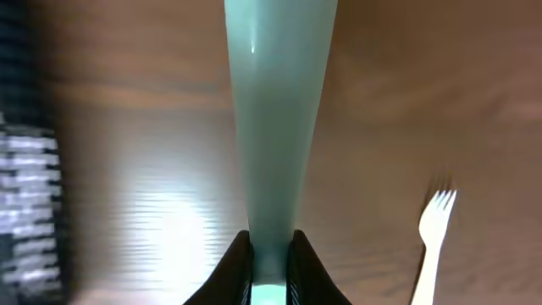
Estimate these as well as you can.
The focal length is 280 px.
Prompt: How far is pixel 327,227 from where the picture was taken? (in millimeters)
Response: The camera is 256 millimeters from pixel 327,227.

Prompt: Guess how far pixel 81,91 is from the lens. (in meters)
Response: Roughly 0.219 meters.

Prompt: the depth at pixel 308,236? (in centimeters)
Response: It's 25.7 centimeters away.

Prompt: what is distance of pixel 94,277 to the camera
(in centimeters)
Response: Looks like 25.6 centimeters.

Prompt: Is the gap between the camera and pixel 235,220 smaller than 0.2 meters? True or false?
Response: False

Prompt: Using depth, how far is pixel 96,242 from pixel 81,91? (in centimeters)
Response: About 13.5 centimeters apart.

